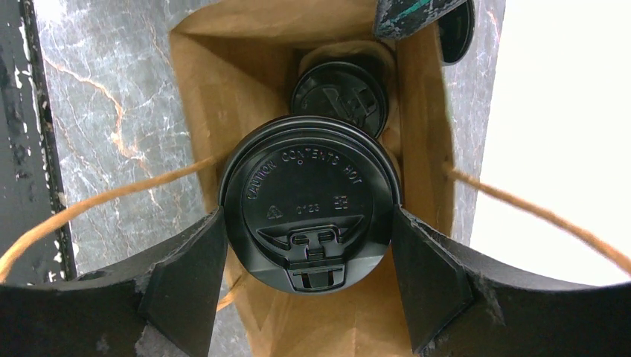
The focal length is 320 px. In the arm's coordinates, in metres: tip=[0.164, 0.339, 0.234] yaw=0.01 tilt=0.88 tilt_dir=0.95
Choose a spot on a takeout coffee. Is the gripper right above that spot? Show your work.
Takeout coffee: at (309, 201)
Where the gripper would land: (310, 215)
Error right in the image ≈ -0.004 m
Error up in the image ≈ 0.009 m
Image right, in the arm's axes = (cos(yaw), sin(yaw)) = (cos(0.01), sin(0.01)) = (1.000, 0.010)
Image up, in the arm's axes = (-sin(yaw), cos(yaw)) = (-0.010, 1.000)
Move = error right · image right + error up · image up = -0.004 · (1.000, 0.010) + 0.009 · (-0.010, 1.000) = (-0.004, 0.009) m
New position = tip + move = (0.164, 0.339) + (-0.004, 0.009) = (0.160, 0.348) m
Distance to move = √((-0.004)² + 0.009²) = 0.010 m
Lined up (within 0.02 m)? 0.010 < 0.02, so yes
